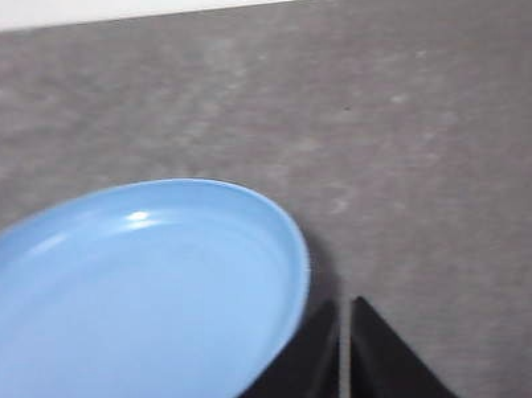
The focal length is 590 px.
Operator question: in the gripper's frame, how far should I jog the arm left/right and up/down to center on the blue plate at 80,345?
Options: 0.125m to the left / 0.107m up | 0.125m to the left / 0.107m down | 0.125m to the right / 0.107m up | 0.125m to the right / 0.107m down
0.125m to the left / 0.107m down
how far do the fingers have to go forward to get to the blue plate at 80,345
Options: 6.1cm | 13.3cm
13.3cm
